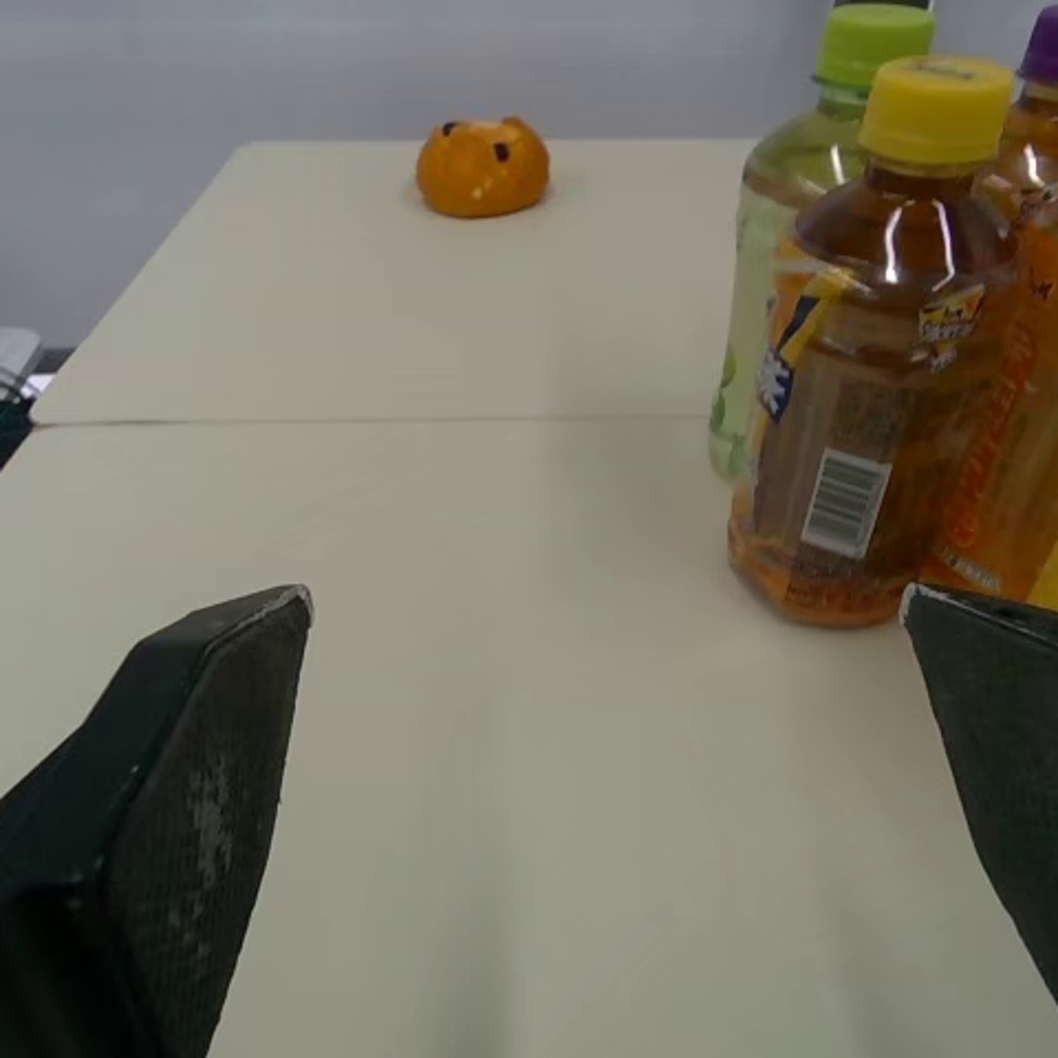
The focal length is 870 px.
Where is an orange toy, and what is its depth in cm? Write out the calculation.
Position in the image: (481, 166)
Endpoints: (416, 173), (548, 163)
Apparent size = sqrt((548 - 416)^2 + (173 - 163)^2) = 132 px
Physical size: about 8.4 cm
Distance = focal length * physical size / apparent size = 870 * 8.4 / 132 = 55.4 cm
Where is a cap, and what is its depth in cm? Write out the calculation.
Position in the image: (937, 109)
Endpoints: (869, 101), (1005, 118)
Apparent size = sqrt((1005 - 869)^2 + (118 - 101)^2) = 137 px
Physical size: about 2.9 cm
Distance = focal length * physical size / apparent size = 870 * 2.9 / 137 = 18.4 cm
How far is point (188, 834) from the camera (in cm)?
6.7
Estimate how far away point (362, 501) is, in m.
0.32
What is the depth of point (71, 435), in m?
0.36
